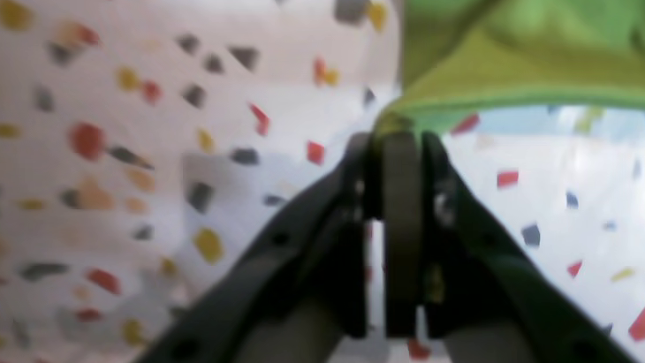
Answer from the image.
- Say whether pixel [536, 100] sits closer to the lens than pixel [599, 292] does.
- yep
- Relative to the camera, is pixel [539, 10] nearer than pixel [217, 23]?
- yep
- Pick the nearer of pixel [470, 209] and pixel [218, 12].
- pixel [470, 209]
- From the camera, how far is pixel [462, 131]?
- 172mm
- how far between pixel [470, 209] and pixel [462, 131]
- 86mm
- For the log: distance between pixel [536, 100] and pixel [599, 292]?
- 87mm
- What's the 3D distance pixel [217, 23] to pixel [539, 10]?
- 110mm
